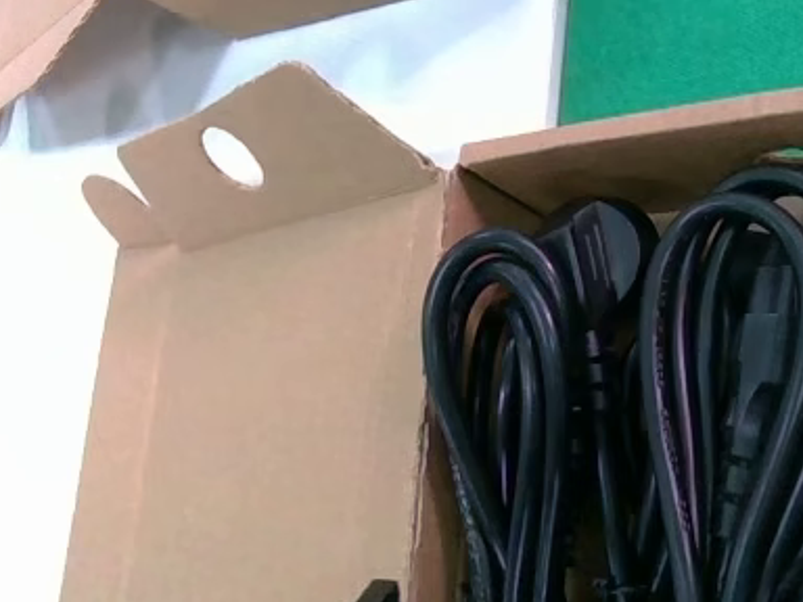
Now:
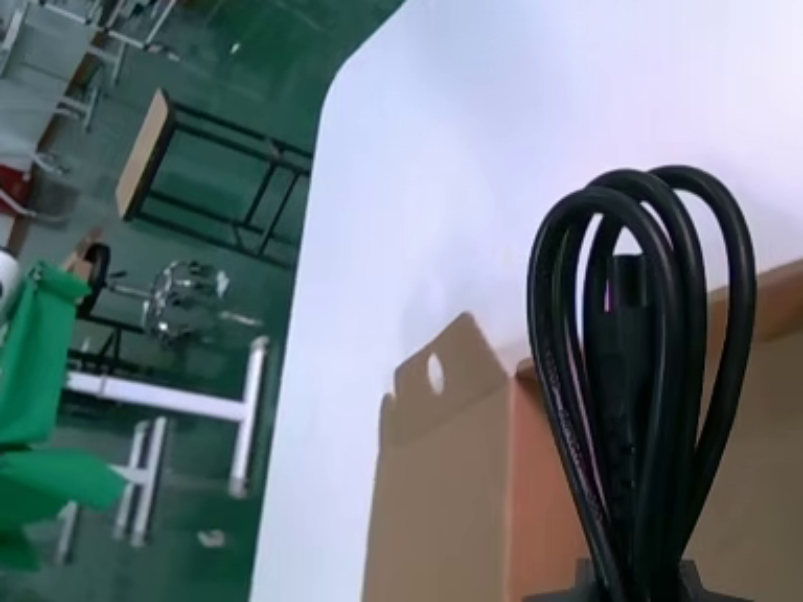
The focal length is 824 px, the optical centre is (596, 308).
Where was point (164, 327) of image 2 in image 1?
out of view
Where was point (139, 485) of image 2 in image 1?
out of view
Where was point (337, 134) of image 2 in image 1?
out of view
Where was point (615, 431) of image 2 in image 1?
moved
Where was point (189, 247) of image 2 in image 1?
out of view
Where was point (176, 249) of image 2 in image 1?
out of view
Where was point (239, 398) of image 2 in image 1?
out of view
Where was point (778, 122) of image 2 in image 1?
out of view
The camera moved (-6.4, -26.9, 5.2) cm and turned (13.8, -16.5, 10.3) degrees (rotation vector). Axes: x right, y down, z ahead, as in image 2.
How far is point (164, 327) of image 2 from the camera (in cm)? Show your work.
In image 1: out of view, so can't triangulate
Estimated depth: about 311.7 cm
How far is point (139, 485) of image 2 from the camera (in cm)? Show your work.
In image 1: out of view, so can't triangulate
Estimated depth: about 286.9 cm
